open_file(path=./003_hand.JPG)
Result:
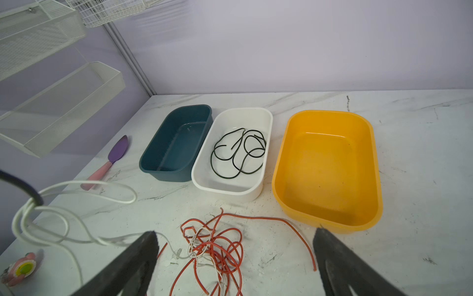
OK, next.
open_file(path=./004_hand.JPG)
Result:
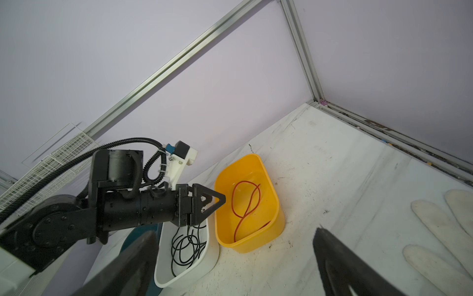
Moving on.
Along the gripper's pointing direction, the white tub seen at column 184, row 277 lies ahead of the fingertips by 13.9cm.
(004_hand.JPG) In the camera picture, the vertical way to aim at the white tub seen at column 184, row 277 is down.
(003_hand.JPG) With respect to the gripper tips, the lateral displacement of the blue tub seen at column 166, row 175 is 15.7cm left.
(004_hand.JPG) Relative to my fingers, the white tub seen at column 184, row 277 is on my left.
